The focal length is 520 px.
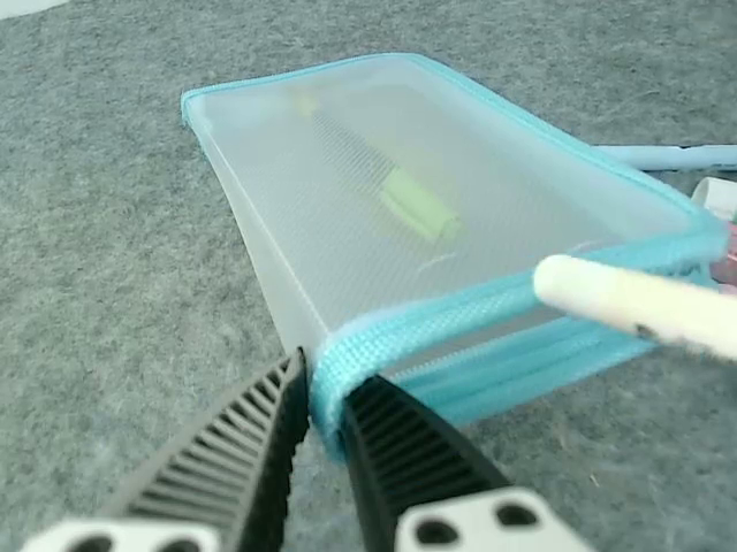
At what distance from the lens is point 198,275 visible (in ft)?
0.749

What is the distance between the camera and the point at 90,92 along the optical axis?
303 mm

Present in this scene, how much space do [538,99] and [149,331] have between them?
0.216 metres

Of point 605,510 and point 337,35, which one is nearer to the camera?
point 605,510

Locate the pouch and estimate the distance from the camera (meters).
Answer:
[266,173], 0.212 meters

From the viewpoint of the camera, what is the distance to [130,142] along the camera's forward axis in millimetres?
277

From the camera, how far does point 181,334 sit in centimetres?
21.3

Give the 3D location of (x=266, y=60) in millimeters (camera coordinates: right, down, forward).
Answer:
(-58, -129, 307)

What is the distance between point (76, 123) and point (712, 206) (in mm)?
316

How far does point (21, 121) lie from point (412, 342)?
292 millimetres

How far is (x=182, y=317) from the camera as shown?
0.218 m

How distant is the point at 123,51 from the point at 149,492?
0.319 metres

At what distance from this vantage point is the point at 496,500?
0.255ft

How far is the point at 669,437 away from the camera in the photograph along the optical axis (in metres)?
0.176

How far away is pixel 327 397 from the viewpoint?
114mm

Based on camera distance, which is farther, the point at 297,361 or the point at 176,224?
the point at 176,224

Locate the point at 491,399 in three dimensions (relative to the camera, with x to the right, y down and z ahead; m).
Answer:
(0.035, 0.034, 0.145)
